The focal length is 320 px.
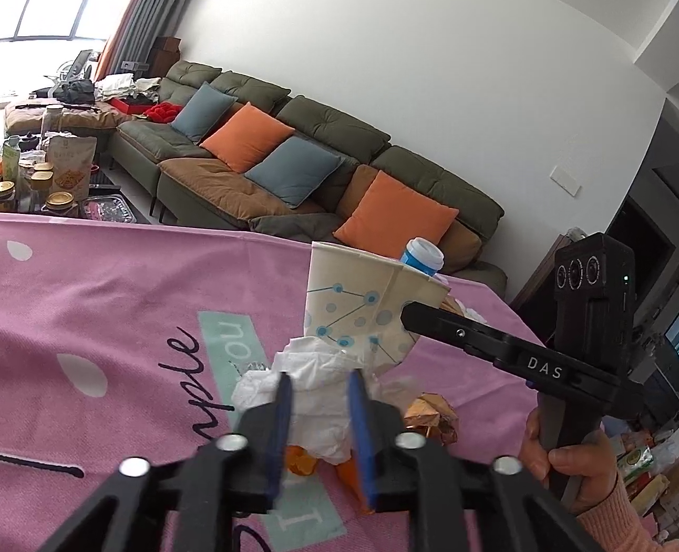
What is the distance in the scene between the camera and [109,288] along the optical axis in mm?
215

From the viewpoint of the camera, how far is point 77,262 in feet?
0.71

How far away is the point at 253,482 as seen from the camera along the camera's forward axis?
6.5 centimetres

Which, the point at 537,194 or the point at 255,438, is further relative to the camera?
the point at 537,194

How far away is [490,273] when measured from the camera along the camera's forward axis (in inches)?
60.26

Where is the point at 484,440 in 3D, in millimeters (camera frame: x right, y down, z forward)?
(155, 169, 282)

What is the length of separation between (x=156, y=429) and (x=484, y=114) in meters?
1.89

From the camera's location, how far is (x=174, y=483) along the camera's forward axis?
61 millimetres

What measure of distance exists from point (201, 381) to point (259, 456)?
14.9 cm

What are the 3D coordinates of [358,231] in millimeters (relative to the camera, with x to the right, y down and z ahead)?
(85, -198, 1417)

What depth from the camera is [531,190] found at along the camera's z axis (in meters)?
1.48

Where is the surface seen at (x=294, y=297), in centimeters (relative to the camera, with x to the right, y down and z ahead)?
(-4.7, 2.2, 33.6)

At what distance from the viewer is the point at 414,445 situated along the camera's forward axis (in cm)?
7.6

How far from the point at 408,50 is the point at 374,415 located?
2.08 metres

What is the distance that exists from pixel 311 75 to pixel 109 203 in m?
1.64

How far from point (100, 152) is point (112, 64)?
1.48 metres

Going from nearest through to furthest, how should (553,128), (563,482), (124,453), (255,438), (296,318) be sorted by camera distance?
(255,438) < (124,453) < (563,482) < (296,318) < (553,128)

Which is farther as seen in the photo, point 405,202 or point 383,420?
point 405,202

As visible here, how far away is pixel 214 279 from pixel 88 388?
0.17 meters

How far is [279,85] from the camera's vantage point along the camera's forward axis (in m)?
1.99

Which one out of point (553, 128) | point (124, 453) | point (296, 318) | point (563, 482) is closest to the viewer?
point (124, 453)

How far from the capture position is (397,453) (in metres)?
0.07
